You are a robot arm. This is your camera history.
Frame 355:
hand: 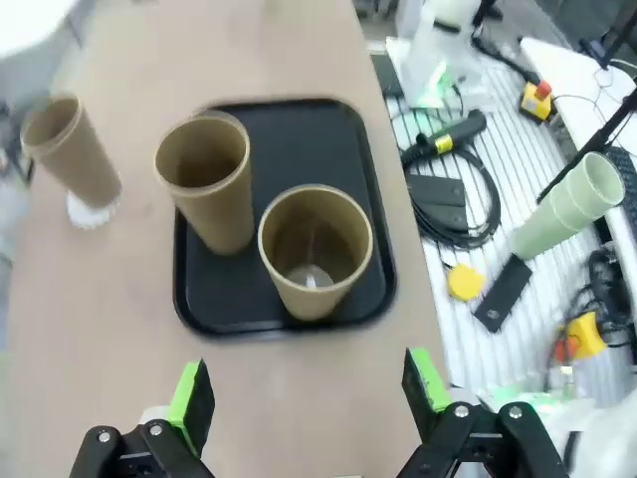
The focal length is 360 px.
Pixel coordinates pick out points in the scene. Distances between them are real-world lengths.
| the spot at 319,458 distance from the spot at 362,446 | 4.9 centimeters. |
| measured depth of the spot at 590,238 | 62.4 centimeters. |
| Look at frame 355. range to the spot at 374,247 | 44.4 centimeters. |
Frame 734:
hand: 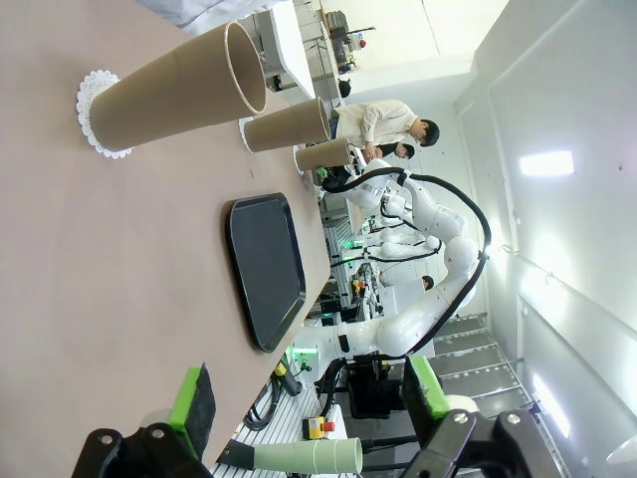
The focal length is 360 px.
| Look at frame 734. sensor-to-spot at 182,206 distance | 43.7 centimeters. |
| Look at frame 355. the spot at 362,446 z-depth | 35.6 centimeters. |
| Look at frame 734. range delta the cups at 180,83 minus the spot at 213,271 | -24.7 centimeters. |
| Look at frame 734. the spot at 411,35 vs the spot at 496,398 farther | The spot at 411,35. |
